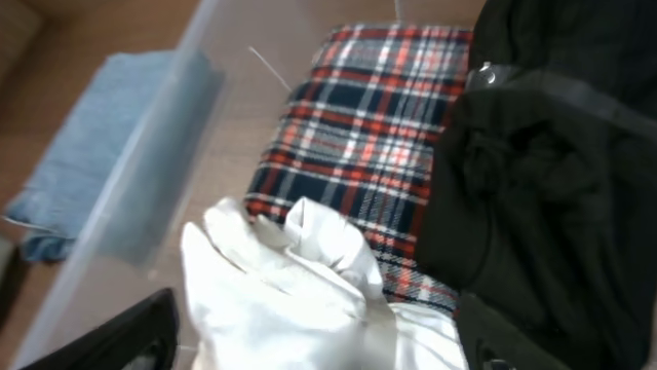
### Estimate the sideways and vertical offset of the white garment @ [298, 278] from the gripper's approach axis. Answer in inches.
It's 0.5 inches left and 1.4 inches down in the gripper's frame.

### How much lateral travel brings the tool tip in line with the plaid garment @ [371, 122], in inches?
That's 1.1 inches right.

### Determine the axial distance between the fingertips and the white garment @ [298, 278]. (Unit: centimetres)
5.3 centimetres from the fingertips.

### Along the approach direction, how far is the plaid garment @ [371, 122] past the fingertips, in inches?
Estimated 5.6 inches.

